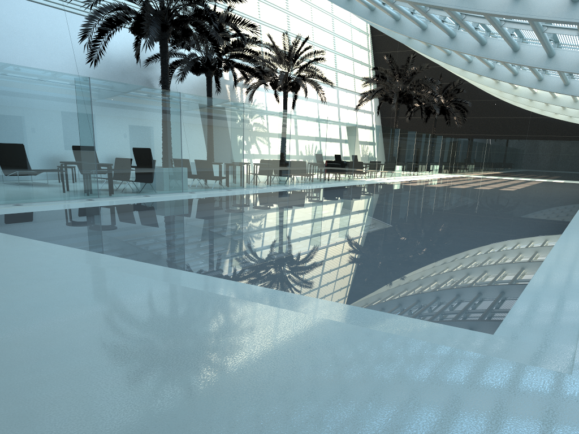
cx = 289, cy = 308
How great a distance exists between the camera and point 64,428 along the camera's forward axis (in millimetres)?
2249

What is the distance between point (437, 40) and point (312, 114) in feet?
18.1

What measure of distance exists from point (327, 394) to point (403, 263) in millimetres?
3904

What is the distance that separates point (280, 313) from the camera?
396 centimetres

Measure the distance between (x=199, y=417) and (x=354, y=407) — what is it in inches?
31.1

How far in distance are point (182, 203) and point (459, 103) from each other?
3109 cm

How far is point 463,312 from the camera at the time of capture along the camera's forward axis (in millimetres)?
4313

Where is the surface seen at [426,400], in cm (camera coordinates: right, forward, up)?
(73, 264, -49)

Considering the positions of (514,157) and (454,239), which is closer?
(454,239)

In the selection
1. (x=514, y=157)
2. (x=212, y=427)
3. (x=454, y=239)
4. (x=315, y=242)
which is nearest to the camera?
(x=212, y=427)

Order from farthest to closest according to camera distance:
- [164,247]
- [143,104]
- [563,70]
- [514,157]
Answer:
[514,157] > [563,70] > [143,104] > [164,247]

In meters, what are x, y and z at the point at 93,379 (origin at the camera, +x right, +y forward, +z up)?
(-1.09, 2.73, -0.39)

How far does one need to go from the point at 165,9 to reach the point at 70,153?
18.9 ft

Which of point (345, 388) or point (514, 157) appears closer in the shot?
point (345, 388)

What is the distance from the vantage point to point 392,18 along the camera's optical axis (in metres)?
15.7

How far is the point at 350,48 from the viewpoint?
121 ft

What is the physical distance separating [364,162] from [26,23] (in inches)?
583

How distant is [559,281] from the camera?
5529mm

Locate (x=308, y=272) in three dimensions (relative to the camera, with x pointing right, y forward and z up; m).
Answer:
(0.21, 5.53, 0.40)

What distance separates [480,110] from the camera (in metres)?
37.2

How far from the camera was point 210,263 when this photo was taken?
228 inches

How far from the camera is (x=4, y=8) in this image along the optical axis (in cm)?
1570

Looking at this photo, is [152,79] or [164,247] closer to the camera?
[164,247]
